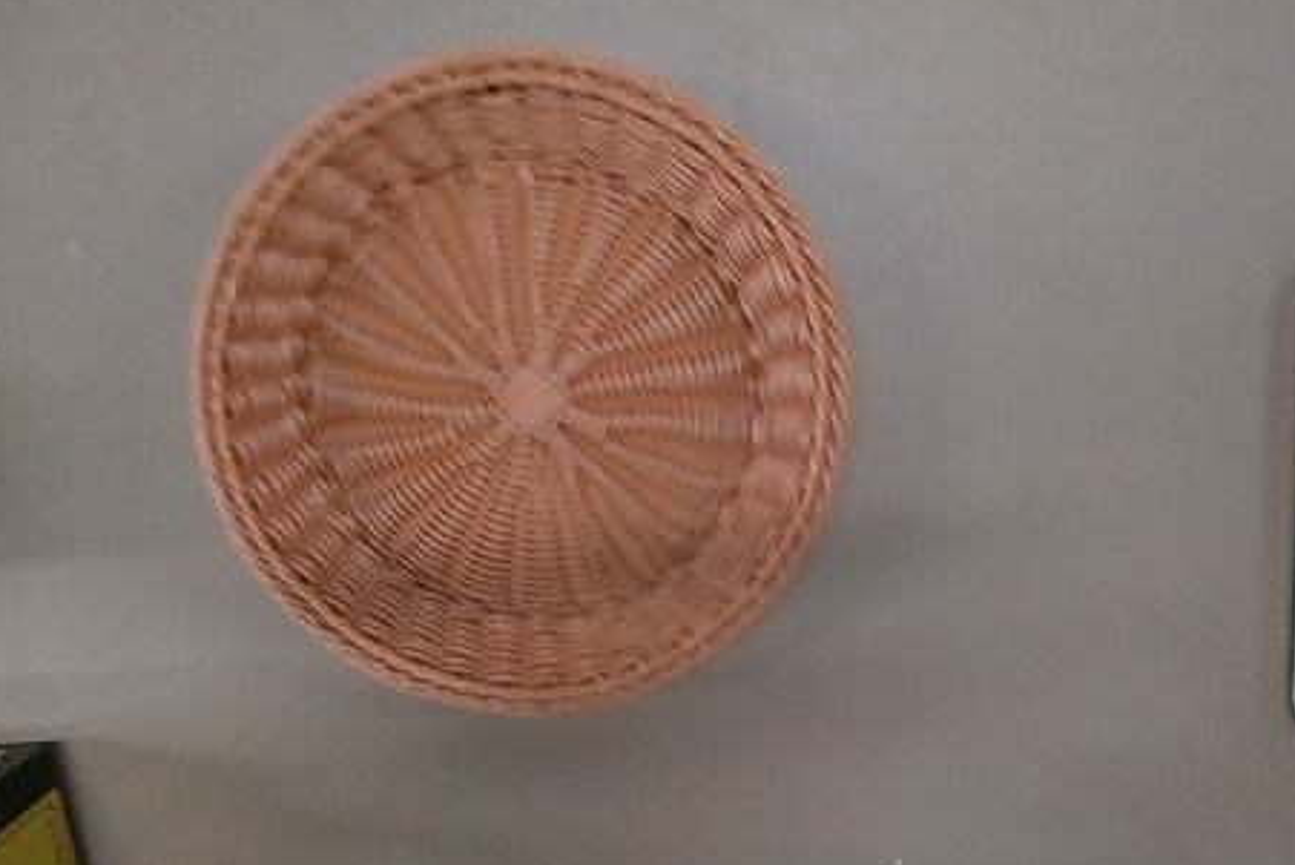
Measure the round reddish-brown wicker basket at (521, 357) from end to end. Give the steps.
Actual size ≈ 29.0 cm
Opposite edges: (522, 53), (522, 711)
Size in the image = 711 - 53 = 658 px
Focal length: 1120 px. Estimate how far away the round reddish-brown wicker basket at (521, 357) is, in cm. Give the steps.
Depth = focal length · actual size / size in the image = 1120 · 29.0 / 658 = 49.4 cm
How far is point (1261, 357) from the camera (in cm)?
55.1
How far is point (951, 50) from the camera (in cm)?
51.4
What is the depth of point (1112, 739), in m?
0.602
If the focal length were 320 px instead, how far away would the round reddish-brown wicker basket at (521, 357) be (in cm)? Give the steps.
Depth = focal length · actual size / size in the image = 320 · 29.0 / 658 = 14.1 cm
